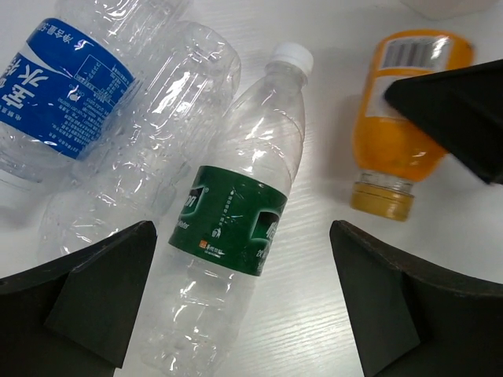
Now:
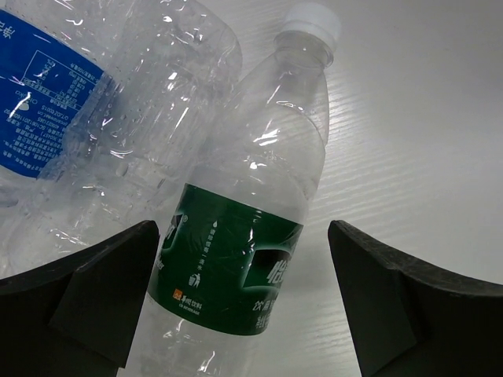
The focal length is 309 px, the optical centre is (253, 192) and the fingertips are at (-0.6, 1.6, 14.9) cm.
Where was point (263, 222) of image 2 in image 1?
[265, 191]
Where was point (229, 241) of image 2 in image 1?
[242, 204]
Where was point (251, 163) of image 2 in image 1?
[255, 150]
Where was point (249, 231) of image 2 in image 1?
[255, 197]
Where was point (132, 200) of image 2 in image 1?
[162, 176]
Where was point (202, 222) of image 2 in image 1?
[220, 191]
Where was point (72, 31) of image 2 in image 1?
[111, 41]
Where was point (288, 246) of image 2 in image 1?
[279, 212]
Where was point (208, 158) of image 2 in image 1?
[222, 146]
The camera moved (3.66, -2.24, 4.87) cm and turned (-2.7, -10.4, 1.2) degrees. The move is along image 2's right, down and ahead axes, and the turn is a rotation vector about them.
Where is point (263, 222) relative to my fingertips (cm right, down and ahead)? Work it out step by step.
Same point in image 1: (265, 191)
Lens distortion: small
Without the rotation = (265, 191) rotated by (2.7, 10.4, -1.2) degrees = (322, 175)
Parallax in x = 322 - 263 = 59 px
Pixels from centre = 322 - 253 = 69 px
Depth = (focal length * move right - pixels from centre * move ahead) / parallax = (309 * 3.66 - 69 * 4.87) / 59 = (1130.94 - 336.03) / 59 = 794.91 / 59 = 13.5 cm
Right of the camera = (x - centre x) * depth / focal length = (263 - 253) * 13.5 / 309 = 0.4 cm
Down from the camera = (y - centre y) * depth / focal length = (222 - 192) * 13.5 / 309 = 1.3 cm
From the fingertips = (right, down, depth) - fingertips = (0.4, 1.3, 13.5) - (-0.6, 1.6, 14.9) = (1.0, -0.3, -1.4) cm
Between the fingers? maybe
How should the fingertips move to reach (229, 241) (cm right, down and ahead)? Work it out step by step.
Same point in image 1: (242, 204)
Lens distortion: small
Without the rotation = (242, 204) rotated by (2.7, 10.4, -1.2) degrees = (299, 189)
Parallax in x = 299 - 229 = 70 px
Pixels from centre = 299 - 253 = 46 px
Depth = (focal length * move right - pixels from centre * move ahead) / parallax = (309 * 3.66 - 46 * 4.87) / 70 = (1130.94 - 224.02) / 70 = 906.92 / 70 = 13.0 cm
Right of the camera = (x - centre x) * depth / focal length = (229 - 253) * 13.0 / 309 = -1.0 cm
Down from the camera = (y - centre y) * depth / focal length = (241 - 192) * 13.0 / 309 = 2.1 cm
From the fingertips = (right, down, depth) - fingertips = (-1.0, 2.1, 13.0) - (-0.6, 1.6, 14.9) = (-0.4, 0.5, -1.9) cm
Between the fingers? maybe
